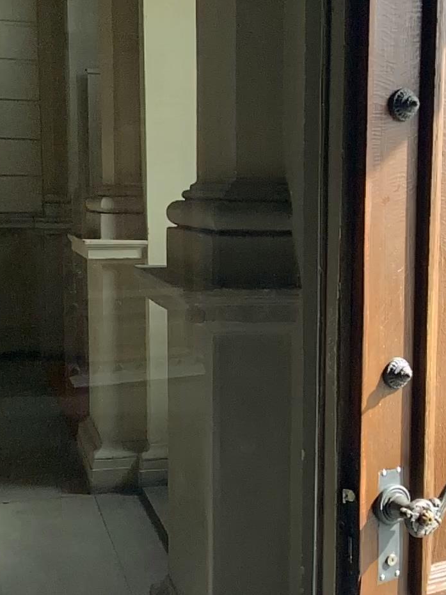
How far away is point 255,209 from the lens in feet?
9.27

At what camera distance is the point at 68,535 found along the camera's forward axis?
4.69 m

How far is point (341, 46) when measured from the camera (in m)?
1.90

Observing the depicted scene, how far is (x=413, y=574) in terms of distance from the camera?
80.1 inches

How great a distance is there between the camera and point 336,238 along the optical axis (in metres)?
1.94

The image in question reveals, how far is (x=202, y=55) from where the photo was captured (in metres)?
3.23

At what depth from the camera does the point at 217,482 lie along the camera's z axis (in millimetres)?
2976

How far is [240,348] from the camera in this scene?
113 inches

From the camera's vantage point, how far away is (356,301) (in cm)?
195

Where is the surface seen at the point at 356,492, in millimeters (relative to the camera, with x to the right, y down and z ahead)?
(260, 382, 1984)
